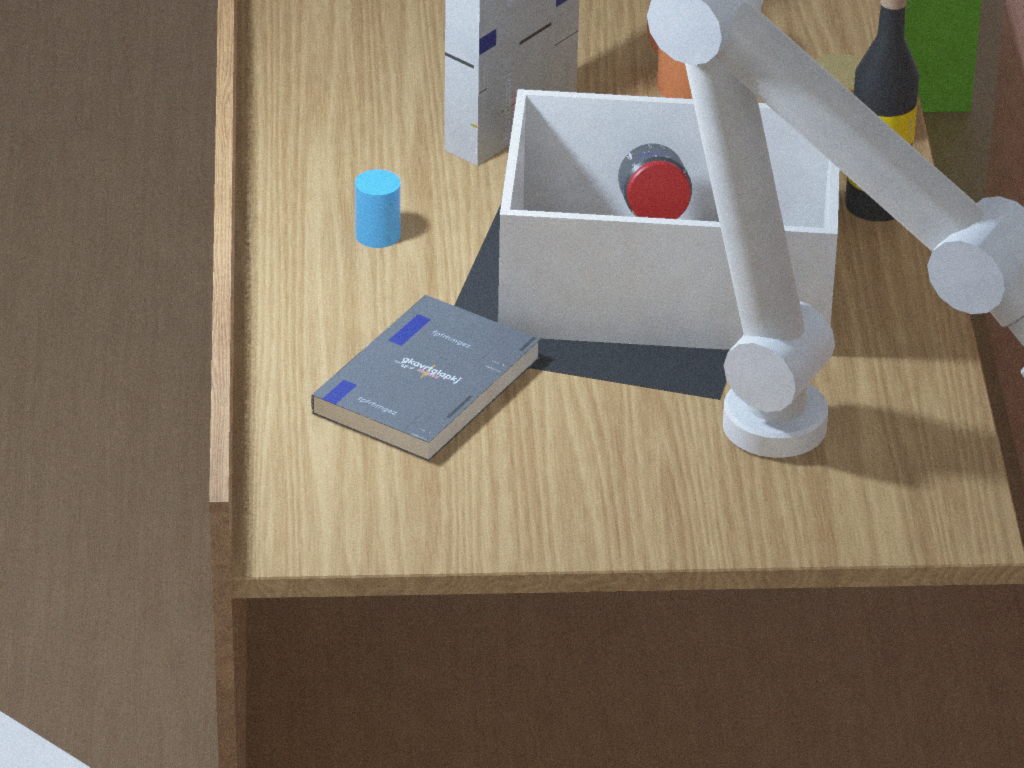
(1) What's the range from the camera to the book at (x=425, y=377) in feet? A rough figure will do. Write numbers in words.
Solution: Fifteen feet.
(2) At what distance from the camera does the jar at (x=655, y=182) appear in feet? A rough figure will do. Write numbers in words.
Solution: Sixteen feet.
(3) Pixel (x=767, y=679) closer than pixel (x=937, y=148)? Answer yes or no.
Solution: Yes.
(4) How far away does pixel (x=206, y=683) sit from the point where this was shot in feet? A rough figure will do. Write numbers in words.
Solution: Seventeen feet.
